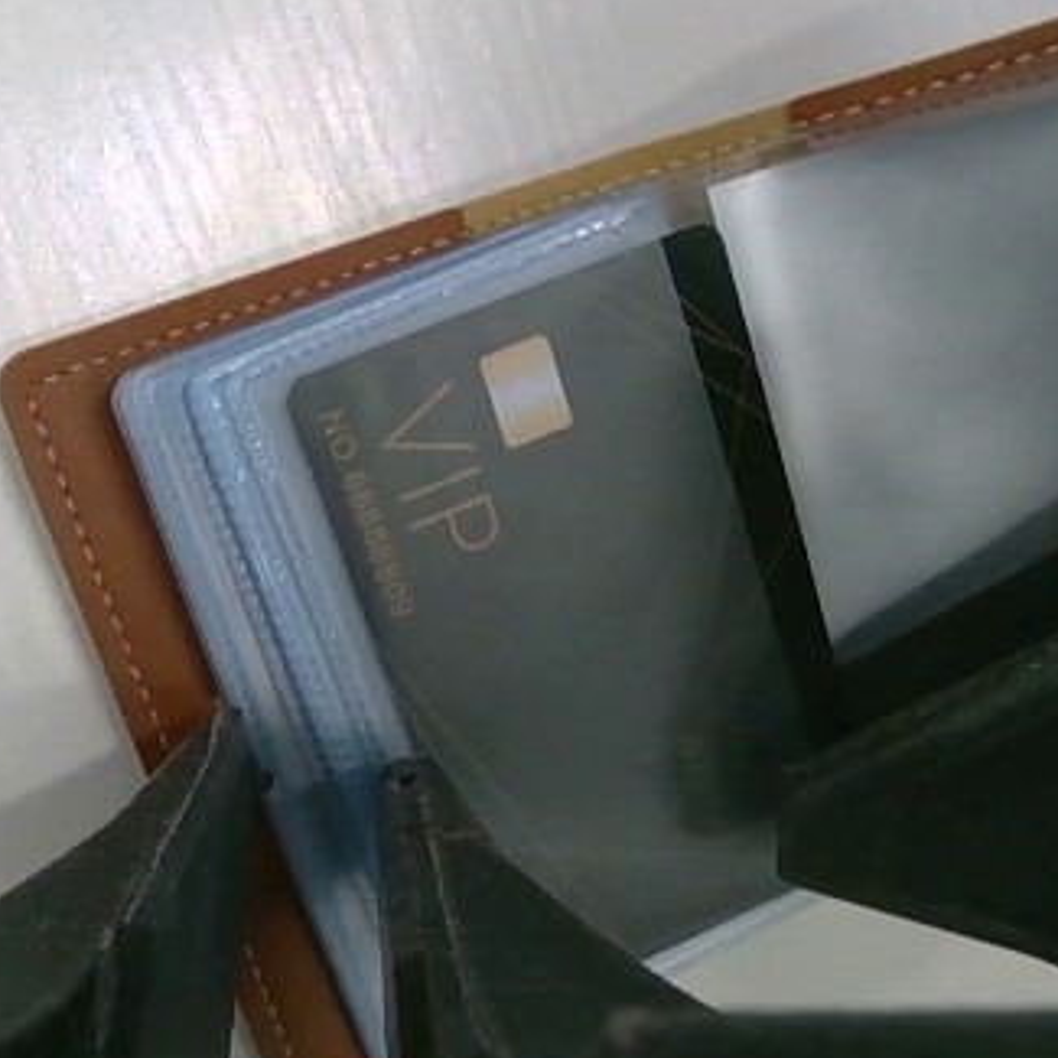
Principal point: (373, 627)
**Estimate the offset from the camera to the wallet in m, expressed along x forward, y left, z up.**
(0.148, -0.054, 0.053)

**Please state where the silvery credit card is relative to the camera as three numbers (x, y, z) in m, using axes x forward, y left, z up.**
(0.146, -0.017, 0.019)

